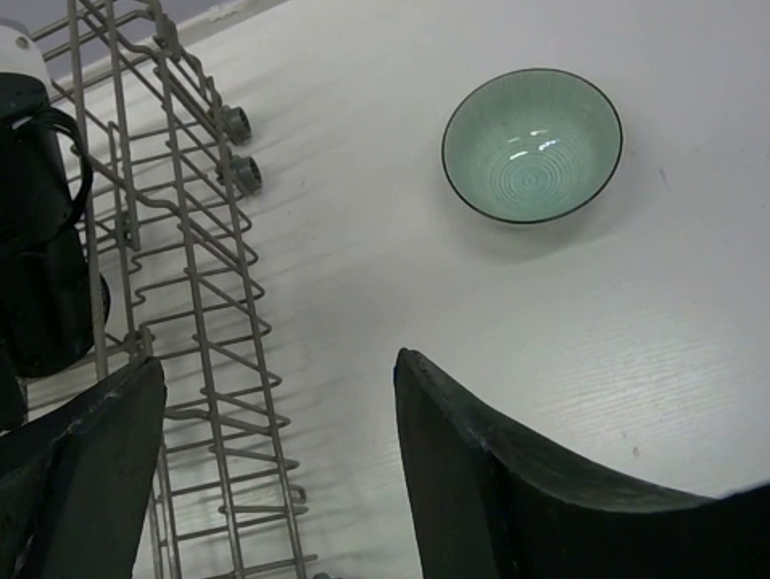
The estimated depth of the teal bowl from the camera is 45.8 centimeters.
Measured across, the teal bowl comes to 10.9 centimeters.
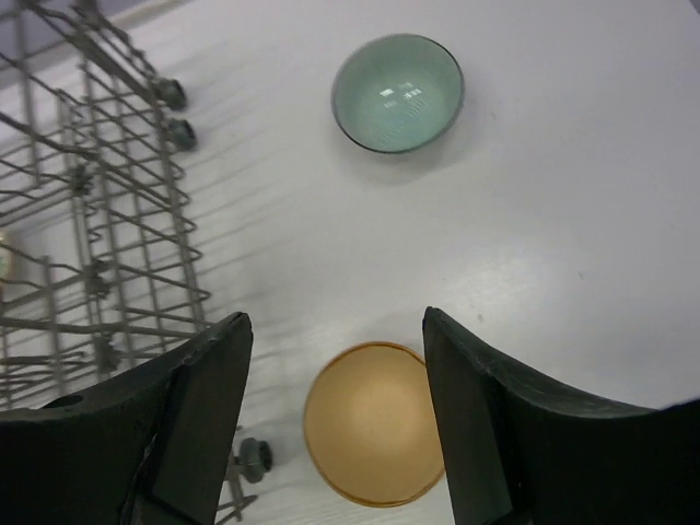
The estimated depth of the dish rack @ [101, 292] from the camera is 41.7 centimeters.
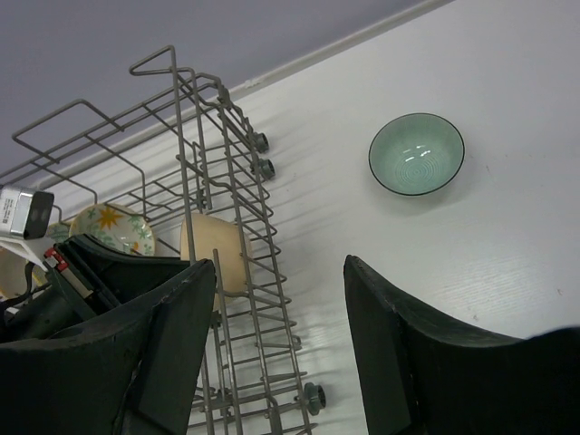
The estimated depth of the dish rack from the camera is 59.6 centimeters.
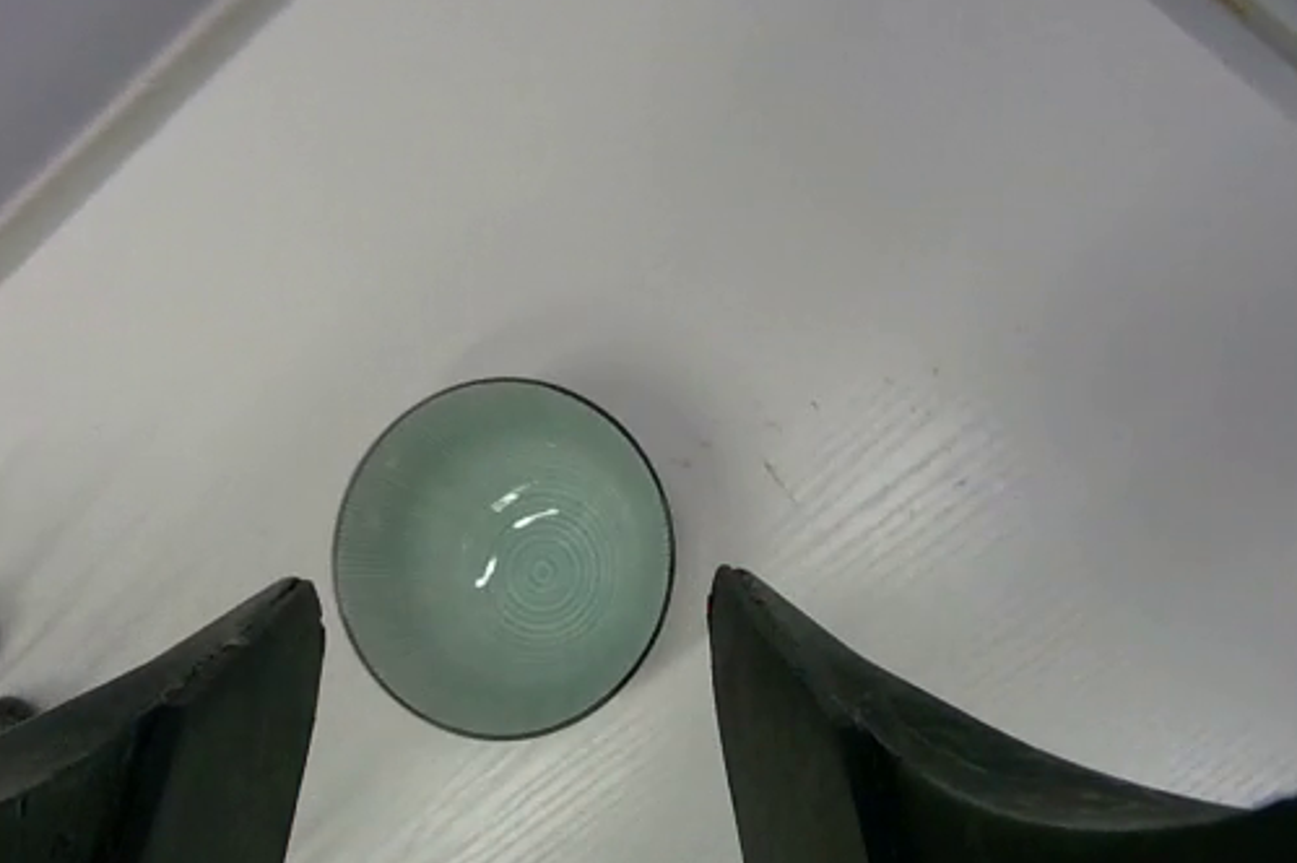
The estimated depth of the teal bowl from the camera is 36.7 centimeters.
